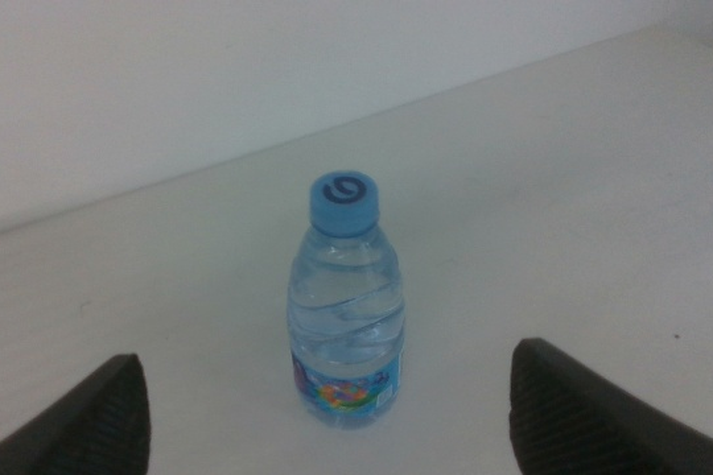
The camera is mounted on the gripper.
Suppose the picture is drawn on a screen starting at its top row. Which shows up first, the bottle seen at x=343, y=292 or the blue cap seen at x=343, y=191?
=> The blue cap.
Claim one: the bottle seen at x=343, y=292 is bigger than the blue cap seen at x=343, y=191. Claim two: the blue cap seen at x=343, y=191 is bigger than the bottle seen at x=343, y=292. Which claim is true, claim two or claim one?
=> Claim one.
